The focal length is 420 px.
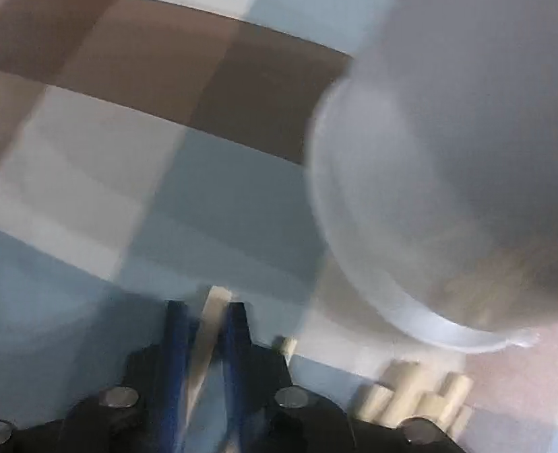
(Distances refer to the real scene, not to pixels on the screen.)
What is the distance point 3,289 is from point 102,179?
0.157 feet

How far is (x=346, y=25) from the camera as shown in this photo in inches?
6.42

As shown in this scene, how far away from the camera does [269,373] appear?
0.305 ft

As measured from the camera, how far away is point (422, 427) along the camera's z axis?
78mm

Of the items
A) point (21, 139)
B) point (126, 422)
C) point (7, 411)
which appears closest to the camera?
point (126, 422)

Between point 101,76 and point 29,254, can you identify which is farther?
point 101,76

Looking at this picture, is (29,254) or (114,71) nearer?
(29,254)

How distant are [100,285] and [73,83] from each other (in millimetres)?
77

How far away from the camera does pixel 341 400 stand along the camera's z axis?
0.371ft

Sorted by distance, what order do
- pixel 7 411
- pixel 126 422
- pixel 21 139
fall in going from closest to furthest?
1. pixel 126 422
2. pixel 7 411
3. pixel 21 139

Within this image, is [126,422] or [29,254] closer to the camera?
[126,422]

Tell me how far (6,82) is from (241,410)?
144 millimetres

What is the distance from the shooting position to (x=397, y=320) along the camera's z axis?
122 millimetres

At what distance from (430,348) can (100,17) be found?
17.6 cm

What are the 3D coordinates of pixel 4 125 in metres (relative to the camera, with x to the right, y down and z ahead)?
(-0.098, -0.037, 0.123)

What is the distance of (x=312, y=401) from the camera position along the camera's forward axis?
0.082 metres

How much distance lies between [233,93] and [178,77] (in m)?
0.021

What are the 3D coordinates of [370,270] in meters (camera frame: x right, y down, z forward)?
(0.028, 0.013, 0.124)

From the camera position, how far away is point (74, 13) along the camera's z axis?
14.5 centimetres

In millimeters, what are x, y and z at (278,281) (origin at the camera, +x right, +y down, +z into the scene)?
(0, 16, 121)

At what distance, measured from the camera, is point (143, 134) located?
0.130 m

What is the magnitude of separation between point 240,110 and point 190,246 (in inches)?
2.02

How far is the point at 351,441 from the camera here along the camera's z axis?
0.232ft
